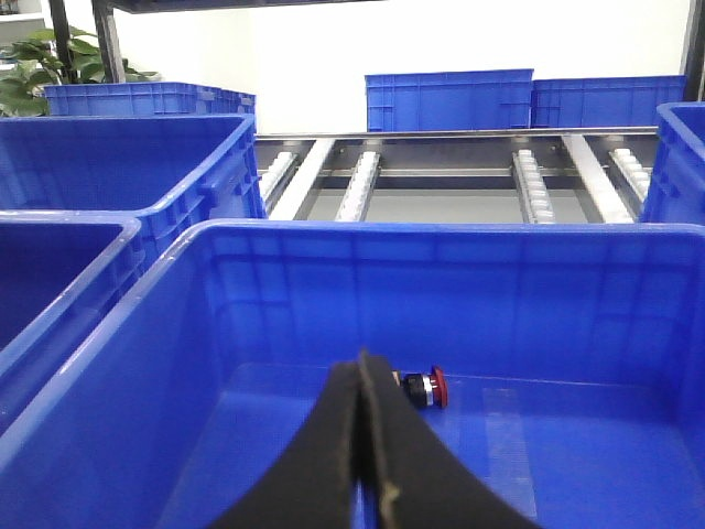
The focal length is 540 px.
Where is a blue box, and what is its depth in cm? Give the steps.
Pixel: (452, 99)
Edge pixels: (368, 104), (530, 98)
Apparent span = √((530 − 368)² + (104 − 98)²) = 162 px
True span ≈ 42.4 cm
Distance from the camera = focal length × true span ÷ apparent span = 540 × 42.4 ÷ 162 = 141.3 cm
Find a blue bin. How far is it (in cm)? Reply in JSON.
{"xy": [564, 331], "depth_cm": 47.7}
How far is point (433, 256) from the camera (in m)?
0.46
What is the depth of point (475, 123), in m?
1.47
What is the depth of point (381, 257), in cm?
46.6
